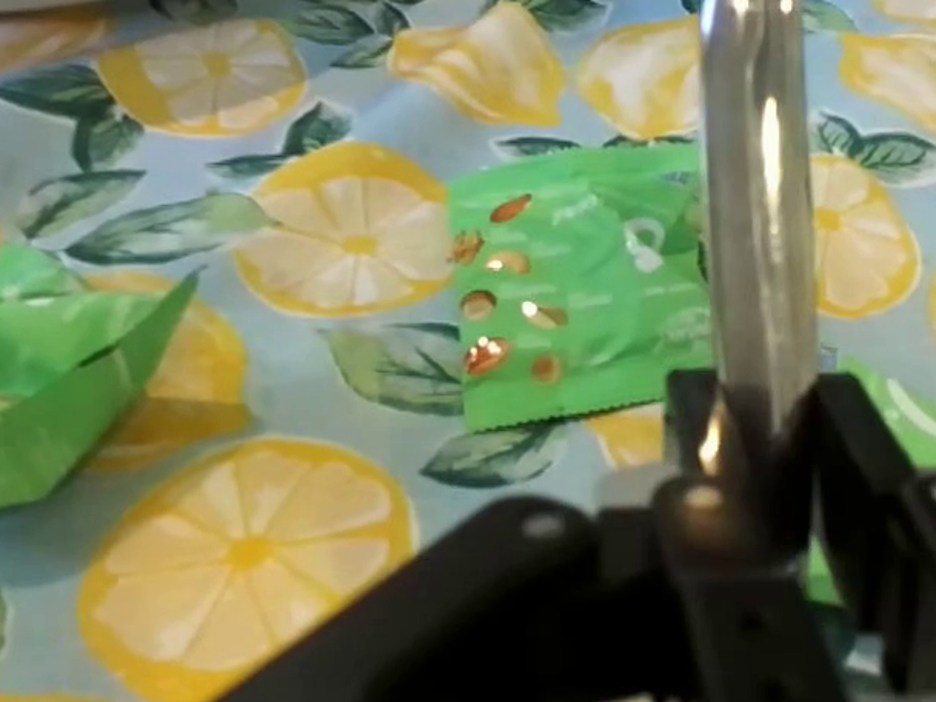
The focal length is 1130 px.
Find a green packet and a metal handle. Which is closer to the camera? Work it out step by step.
Green packet: pixel (579, 222), depth ≈ 34.5 cm
Metal handle: pixel (750, 3), depth ≈ 16.0 cm
Comparison: 16.0 < 34.5
Answer: metal handle
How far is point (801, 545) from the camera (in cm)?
16.0
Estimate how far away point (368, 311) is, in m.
0.34
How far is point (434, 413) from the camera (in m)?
0.32
